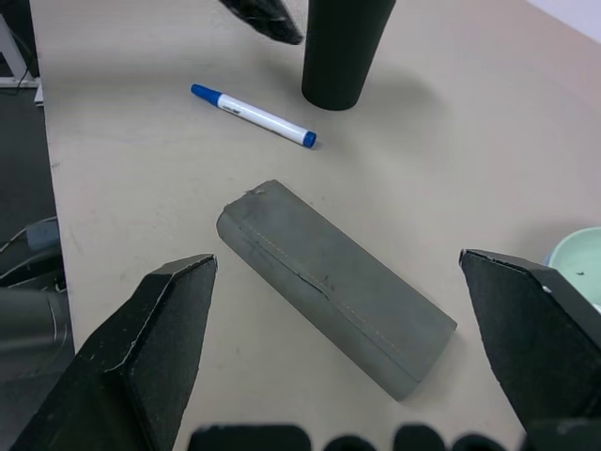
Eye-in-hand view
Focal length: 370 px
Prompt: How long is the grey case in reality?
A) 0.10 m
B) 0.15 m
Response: B) 0.15 m

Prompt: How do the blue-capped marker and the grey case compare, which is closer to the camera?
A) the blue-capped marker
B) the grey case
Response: B) the grey case

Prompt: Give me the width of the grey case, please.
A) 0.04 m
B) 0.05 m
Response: B) 0.05 m

